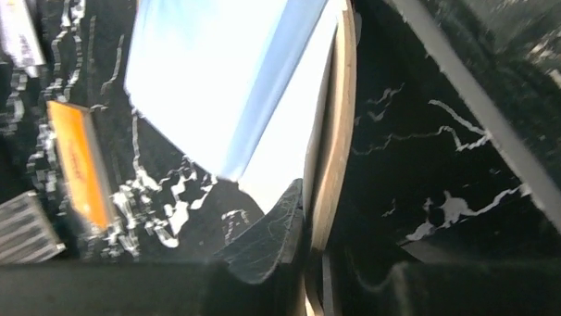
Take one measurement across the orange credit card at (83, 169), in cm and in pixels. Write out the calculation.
Physical size ~ 9.7 cm
Opposite edges: (67, 104), (98, 229)
Apparent size = sqrt((98 - 67)**2 + (229 - 104)**2) = 129 px
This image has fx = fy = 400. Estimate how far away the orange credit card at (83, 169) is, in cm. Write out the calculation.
Distance = focal length * physical size / apparent size = 400 * 9.7 / 129 = 30.1 cm
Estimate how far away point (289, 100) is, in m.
0.147
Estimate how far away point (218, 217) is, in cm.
20.7
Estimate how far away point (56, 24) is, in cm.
25.7
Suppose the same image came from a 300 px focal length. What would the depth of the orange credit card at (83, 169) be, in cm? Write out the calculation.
Distance = focal length * physical size / apparent size = 300 * 9.7 / 129 = 22.6 cm
